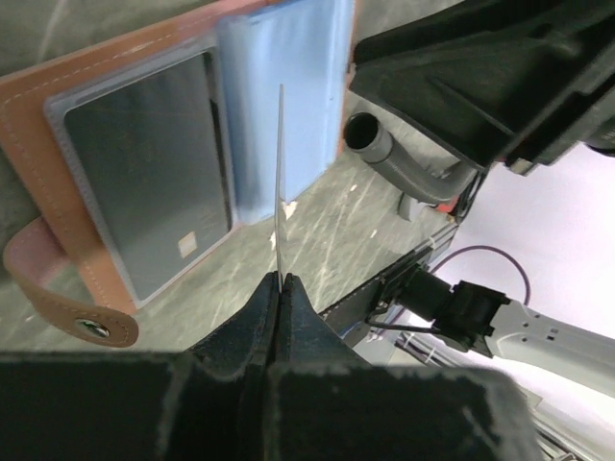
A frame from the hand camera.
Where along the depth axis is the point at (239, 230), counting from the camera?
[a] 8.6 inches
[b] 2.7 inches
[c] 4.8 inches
[a]
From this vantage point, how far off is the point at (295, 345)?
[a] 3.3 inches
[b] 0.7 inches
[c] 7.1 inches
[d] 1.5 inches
[a]
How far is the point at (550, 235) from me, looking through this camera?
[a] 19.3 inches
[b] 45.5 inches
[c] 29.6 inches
[c]
